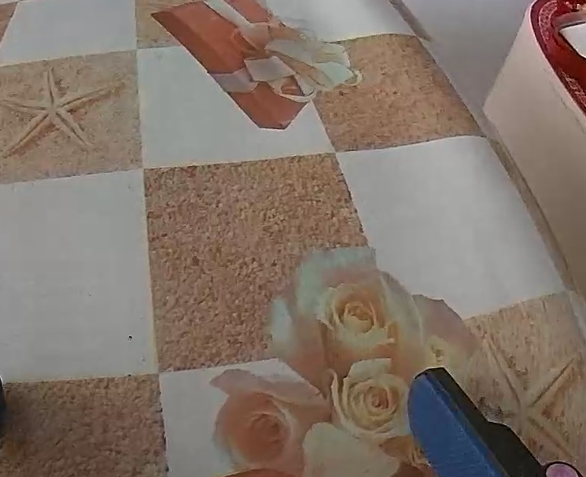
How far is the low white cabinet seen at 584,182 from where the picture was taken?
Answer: 25 inches from the camera.
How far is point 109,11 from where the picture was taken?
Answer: 8 inches from the camera.
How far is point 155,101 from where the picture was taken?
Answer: 7 inches from the camera.
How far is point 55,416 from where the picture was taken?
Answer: 4 inches from the camera.
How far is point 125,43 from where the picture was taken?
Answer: 7 inches from the camera.
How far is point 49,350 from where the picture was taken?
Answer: 4 inches from the camera.
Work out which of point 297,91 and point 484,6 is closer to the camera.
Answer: The nearer one is point 297,91.
